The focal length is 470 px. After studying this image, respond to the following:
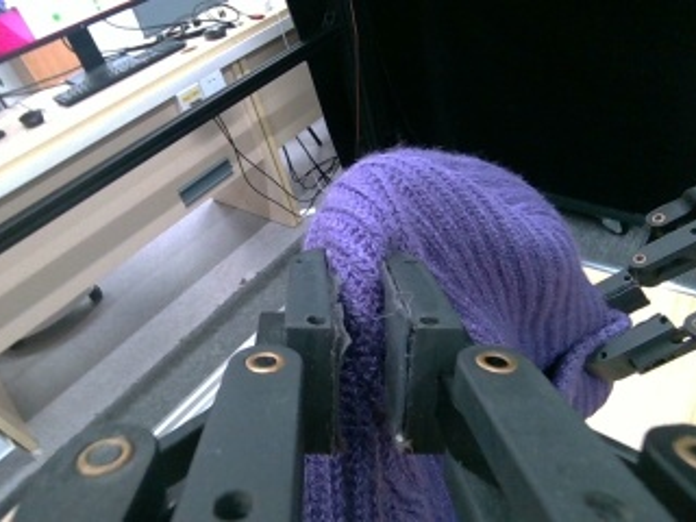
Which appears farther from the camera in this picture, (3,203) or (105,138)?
(105,138)

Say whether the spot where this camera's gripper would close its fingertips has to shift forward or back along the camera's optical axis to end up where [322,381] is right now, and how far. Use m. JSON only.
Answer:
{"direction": "back", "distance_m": 0.034}

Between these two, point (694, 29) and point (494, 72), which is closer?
point (694, 29)

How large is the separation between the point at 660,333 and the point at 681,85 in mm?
1175

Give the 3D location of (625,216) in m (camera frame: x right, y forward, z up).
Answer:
(0.786, 1.416, 0.127)

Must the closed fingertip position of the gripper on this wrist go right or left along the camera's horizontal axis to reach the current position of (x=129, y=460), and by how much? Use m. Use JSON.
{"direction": "left", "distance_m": 0.025}

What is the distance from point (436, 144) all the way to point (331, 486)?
1.739 metres

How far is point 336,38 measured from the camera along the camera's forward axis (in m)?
1.386

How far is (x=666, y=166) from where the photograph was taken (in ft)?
4.121

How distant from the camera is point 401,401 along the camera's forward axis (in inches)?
3.30

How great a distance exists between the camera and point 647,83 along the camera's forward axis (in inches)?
45.71

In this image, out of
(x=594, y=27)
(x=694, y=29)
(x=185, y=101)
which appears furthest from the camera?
(x=185, y=101)

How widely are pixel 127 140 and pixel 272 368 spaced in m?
1.367

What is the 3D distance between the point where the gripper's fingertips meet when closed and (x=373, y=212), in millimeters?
22

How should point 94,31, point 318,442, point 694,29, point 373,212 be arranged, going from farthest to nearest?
point 94,31 > point 694,29 > point 373,212 > point 318,442

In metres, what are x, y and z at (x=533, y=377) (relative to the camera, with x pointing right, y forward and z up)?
(0.026, 0.069, -0.016)

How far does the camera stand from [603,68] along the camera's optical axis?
120.3 cm

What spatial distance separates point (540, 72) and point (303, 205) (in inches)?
37.91

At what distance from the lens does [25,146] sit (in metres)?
1.098

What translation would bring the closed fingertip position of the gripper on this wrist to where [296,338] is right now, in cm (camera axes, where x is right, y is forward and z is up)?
(-0.8, -3.6, -0.5)

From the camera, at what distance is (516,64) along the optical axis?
133.9cm

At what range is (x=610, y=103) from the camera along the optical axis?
49.04 inches

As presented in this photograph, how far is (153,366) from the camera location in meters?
1.438

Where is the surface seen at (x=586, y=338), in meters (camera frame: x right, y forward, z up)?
(0.098, 0.205, -0.032)

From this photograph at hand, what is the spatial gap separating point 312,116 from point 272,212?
1.306 ft

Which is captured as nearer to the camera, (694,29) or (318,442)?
(318,442)

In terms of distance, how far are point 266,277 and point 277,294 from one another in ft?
0.360
